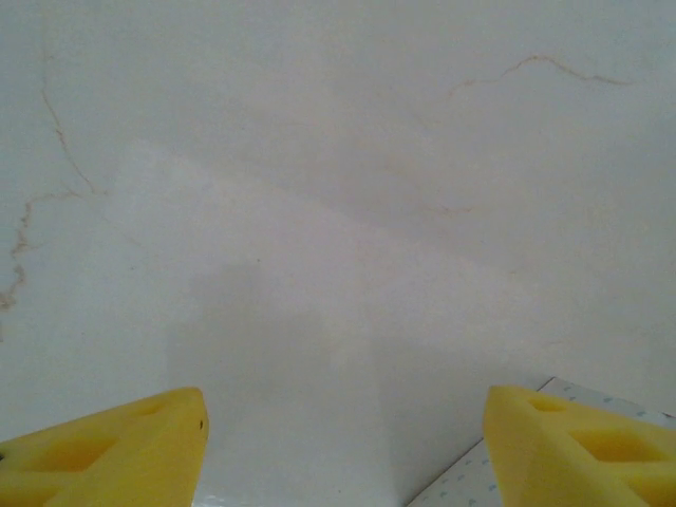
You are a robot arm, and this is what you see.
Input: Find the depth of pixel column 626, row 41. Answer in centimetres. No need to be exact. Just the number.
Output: 26
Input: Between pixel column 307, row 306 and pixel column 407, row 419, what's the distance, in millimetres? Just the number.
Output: 76
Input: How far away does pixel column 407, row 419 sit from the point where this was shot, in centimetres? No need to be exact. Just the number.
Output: 21
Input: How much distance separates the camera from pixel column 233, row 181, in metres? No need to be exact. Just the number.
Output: 0.19
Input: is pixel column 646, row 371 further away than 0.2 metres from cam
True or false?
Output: true
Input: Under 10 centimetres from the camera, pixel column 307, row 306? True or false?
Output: false
